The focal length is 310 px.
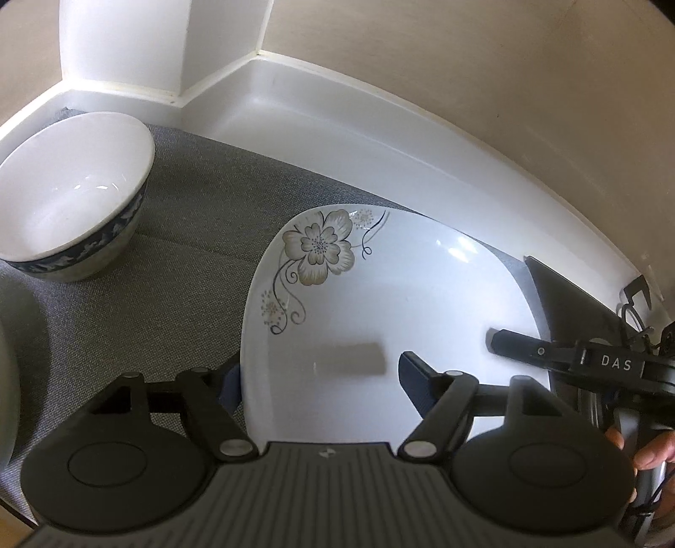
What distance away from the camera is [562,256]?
0.372m

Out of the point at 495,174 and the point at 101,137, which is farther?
the point at 495,174

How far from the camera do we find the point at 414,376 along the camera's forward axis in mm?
123

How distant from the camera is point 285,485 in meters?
0.048

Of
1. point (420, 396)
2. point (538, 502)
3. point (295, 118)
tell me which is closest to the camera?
point (538, 502)

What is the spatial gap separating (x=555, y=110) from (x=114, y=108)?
1.563 feet

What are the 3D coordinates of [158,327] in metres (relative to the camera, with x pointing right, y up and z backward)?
(-0.109, -0.029, -0.169)

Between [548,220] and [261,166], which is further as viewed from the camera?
[548,220]

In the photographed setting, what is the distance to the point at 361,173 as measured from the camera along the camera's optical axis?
12.23 inches

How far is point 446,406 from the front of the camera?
7.8 cm

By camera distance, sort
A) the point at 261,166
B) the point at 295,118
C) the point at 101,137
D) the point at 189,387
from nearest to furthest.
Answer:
the point at 189,387
the point at 101,137
the point at 261,166
the point at 295,118

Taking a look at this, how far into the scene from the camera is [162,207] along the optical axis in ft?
0.693

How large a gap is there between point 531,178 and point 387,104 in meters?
0.204

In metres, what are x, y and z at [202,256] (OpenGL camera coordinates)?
(-0.093, 0.016, -0.204)

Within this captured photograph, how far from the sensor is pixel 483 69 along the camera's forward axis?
258 mm

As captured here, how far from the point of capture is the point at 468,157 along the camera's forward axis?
336 mm

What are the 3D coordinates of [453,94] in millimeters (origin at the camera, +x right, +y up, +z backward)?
(130, 208, -292)

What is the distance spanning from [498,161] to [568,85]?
0.452 feet

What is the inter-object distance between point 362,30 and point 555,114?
239 mm

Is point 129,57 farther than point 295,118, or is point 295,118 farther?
point 295,118

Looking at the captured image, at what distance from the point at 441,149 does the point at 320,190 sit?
6.85 inches

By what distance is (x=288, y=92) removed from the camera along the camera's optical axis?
32.0cm

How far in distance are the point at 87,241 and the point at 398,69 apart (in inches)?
13.08
